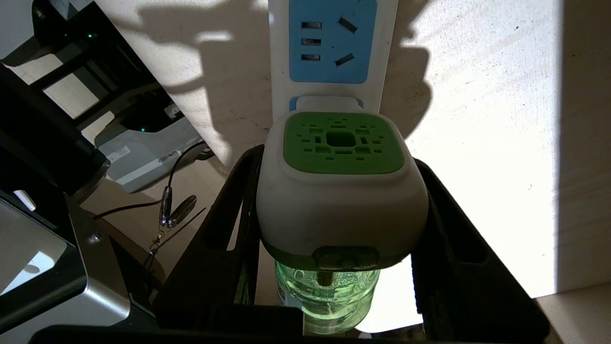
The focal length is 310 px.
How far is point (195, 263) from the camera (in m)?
0.07
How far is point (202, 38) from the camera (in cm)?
16.3
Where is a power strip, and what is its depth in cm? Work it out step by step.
Position in the image: (330, 35)
Edges: (271, 60), (387, 60)
Size in pixels = 387 - 271 = 116 px
Actual size ≈ 5.3 cm
Depth = focal length * actual size / size in pixels = 310 * 5.3 / 116 = 14.2 cm
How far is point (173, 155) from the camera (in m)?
0.82
